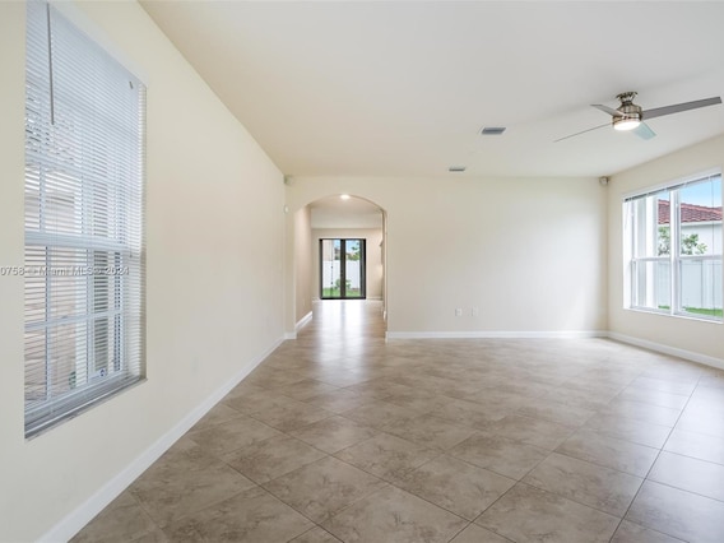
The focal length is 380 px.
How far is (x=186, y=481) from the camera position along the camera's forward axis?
220cm

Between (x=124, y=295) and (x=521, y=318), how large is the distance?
19.9 ft

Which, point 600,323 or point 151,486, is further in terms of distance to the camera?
point 600,323

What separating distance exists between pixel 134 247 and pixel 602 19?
3.16 metres

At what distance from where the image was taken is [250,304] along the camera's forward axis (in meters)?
4.51

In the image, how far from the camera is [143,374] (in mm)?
2333

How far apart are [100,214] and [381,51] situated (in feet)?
6.88

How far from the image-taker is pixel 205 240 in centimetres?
320

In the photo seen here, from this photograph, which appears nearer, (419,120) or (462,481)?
(462,481)

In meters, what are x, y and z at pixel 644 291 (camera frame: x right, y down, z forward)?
(4.45, 0.31, 5.91)

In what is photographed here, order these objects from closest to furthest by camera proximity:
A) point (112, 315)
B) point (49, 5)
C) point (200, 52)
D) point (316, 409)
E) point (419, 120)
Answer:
point (49, 5) → point (112, 315) → point (200, 52) → point (316, 409) → point (419, 120)

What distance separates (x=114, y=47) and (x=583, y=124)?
4215 mm

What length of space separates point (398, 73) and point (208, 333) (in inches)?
104

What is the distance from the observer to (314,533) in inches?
68.6

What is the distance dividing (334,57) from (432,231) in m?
4.13

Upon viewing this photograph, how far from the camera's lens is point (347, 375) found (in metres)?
4.37

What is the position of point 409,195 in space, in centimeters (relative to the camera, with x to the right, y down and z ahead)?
(83, -131, 659)

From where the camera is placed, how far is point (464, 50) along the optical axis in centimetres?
271

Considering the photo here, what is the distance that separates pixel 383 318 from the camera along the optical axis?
30.4ft

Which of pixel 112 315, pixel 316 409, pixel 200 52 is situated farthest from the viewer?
pixel 316 409

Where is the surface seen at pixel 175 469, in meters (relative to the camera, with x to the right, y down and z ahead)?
(-1.10, 1.18, 2.32)

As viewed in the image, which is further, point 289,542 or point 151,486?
point 151,486

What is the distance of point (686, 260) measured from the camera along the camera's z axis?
5037 mm
